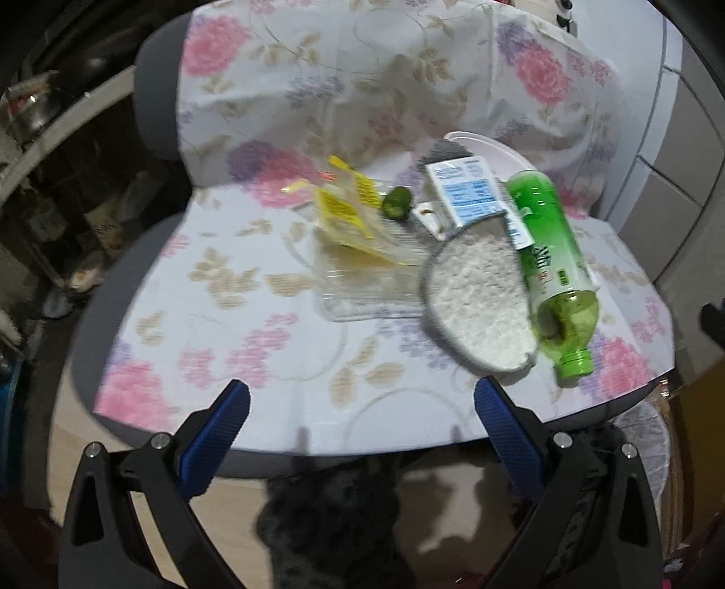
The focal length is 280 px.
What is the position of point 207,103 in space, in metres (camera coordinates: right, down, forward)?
(-0.211, -0.276, 0.263)

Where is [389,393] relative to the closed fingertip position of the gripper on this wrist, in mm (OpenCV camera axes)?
(20, 28, 61)

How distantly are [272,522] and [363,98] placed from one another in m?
0.467

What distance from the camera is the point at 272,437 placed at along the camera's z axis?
17.2cm

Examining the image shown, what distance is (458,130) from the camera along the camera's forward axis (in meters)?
0.336

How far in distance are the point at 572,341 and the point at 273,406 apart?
24.9 centimetres

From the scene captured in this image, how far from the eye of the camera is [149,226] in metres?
0.676

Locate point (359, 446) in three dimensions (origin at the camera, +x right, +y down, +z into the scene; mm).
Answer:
(-2, 95, 171)

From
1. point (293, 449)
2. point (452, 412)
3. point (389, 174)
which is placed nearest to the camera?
point (293, 449)

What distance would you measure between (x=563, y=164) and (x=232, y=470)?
61.3cm

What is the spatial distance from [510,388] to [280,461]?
0.184 meters

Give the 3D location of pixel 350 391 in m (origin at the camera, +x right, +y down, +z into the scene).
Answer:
(-0.008, 0.061, 0.192)

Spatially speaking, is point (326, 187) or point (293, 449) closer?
point (293, 449)

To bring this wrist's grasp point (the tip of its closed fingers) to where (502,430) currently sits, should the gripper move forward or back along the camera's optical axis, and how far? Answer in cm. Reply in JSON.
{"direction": "back", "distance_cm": 4.7}

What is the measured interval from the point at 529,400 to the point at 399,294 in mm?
145

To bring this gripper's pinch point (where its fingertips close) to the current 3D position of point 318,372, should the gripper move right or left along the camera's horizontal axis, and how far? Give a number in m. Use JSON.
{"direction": "left", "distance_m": 0.032}

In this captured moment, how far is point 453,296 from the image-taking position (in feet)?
0.642

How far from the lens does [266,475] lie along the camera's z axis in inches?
6.74

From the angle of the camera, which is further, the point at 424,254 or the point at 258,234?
the point at 258,234

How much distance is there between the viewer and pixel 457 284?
197 millimetres

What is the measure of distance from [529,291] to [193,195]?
1.587ft

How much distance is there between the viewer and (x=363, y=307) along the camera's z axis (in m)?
0.233

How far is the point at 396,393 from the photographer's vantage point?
0.192 m

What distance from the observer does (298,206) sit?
0.355 metres

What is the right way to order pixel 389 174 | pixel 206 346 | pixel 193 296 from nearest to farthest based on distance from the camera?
pixel 206 346 < pixel 193 296 < pixel 389 174

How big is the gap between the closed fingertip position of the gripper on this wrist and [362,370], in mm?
72

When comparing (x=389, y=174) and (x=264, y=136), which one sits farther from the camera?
(x=389, y=174)
